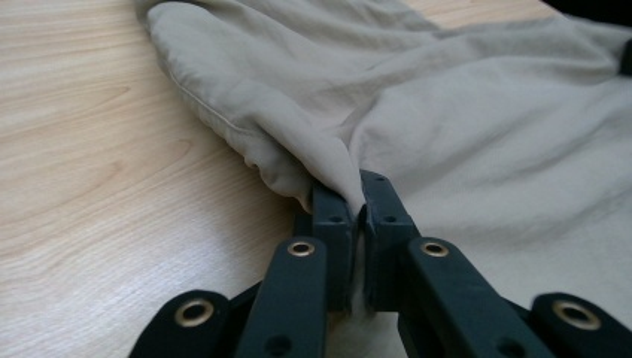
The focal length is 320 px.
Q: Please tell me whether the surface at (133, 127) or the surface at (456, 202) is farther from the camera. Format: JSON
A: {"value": "surface at (133, 127)"}
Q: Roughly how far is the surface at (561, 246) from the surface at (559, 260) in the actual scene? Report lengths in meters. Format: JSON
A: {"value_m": 0.007}
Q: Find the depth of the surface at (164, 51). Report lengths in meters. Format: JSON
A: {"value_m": 0.171}
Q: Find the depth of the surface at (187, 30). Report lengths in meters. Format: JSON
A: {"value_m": 0.191}
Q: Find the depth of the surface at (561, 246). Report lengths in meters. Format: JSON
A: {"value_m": 0.163}
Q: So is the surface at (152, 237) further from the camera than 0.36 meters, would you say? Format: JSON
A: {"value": false}
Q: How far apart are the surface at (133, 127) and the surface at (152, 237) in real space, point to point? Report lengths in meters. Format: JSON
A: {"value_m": 0.079}
